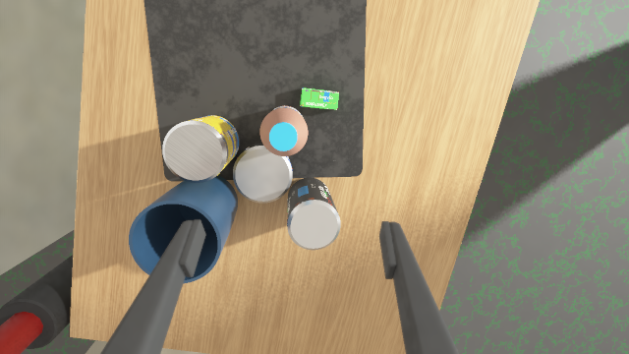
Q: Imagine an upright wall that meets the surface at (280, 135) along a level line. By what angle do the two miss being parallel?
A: 90 deg
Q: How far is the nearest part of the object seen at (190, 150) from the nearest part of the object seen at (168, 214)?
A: 1 centimeter
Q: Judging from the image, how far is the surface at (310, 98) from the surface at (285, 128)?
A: 13 centimeters
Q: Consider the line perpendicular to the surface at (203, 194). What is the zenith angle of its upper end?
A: 89 deg
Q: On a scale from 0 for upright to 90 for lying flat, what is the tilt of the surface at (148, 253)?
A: 0 deg
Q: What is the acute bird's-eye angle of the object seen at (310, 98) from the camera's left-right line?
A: 6 deg
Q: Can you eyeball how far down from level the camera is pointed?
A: 76 deg
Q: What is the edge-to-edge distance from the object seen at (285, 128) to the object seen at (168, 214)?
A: 9 centimeters
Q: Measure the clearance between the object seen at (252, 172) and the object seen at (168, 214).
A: 1 centimeter
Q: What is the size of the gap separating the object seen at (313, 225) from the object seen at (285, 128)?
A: 6 centimeters
